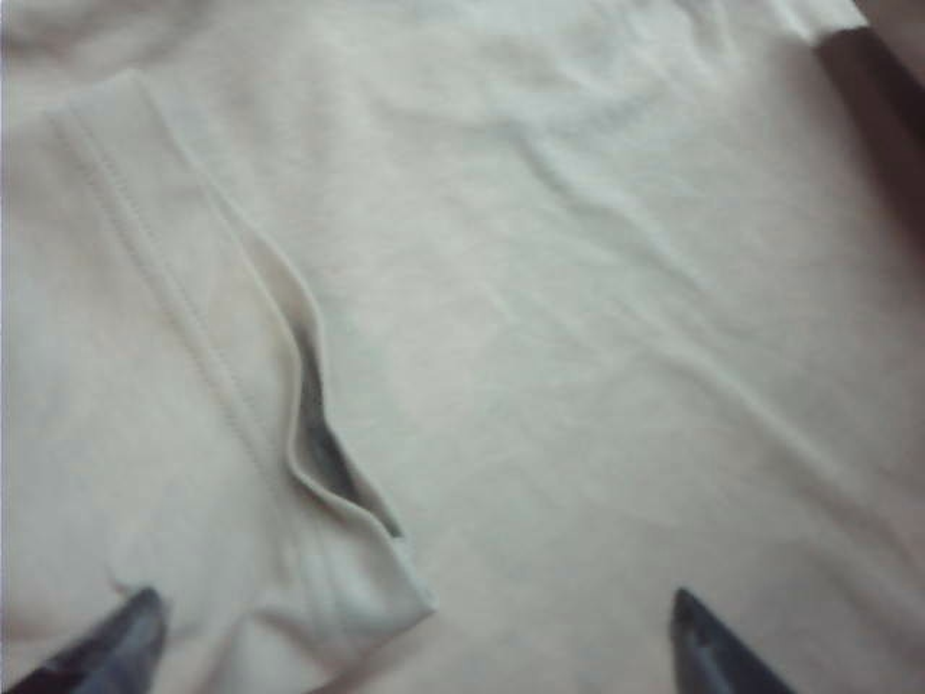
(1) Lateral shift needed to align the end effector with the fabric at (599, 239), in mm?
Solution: Right 52 millimetres.
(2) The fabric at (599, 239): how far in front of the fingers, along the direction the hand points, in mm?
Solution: About 159 millimetres.
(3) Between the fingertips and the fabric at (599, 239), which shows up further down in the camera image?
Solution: The fingertips.
